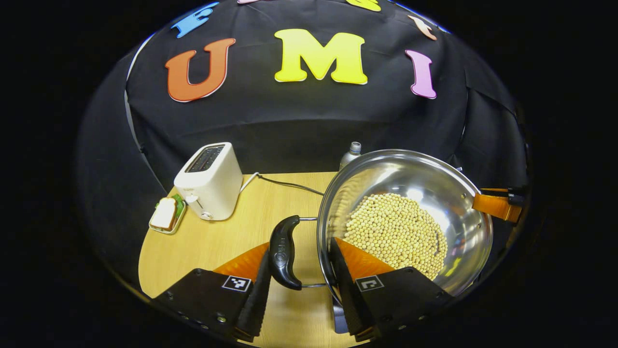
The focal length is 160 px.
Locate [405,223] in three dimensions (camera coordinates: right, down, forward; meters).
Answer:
(0.138, 0.075, 0.176)

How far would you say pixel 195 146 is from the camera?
0.517 m

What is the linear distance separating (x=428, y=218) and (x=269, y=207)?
1.236 feet

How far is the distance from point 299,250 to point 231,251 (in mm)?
161

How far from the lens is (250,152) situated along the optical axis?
1.957 ft

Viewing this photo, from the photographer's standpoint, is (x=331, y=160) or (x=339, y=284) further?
(x=331, y=160)

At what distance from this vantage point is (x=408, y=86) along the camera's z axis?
1.412 feet

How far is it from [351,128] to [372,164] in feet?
1.512

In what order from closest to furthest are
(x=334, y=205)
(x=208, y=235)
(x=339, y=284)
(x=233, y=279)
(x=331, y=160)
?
(x=233, y=279) < (x=339, y=284) < (x=334, y=205) < (x=208, y=235) < (x=331, y=160)

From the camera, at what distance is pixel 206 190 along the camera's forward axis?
29.5cm

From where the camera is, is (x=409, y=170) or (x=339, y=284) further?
(x=409, y=170)

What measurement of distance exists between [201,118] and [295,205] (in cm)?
51.4

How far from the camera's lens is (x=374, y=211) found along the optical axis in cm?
19.4

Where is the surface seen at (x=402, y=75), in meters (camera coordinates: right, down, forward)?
(0.385, -0.465, 0.404)

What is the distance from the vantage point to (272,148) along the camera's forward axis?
1.967 feet

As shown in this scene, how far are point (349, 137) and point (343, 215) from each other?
1.680ft

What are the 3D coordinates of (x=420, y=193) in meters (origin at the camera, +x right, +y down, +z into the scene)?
(0.182, 0.031, 0.199)

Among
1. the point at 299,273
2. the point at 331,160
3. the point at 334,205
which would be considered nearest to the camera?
the point at 334,205

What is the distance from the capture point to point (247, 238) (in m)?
0.328

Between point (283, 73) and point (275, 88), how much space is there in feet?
0.239

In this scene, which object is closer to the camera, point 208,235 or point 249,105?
point 208,235

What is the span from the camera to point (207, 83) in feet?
1.230

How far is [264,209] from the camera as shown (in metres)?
0.408
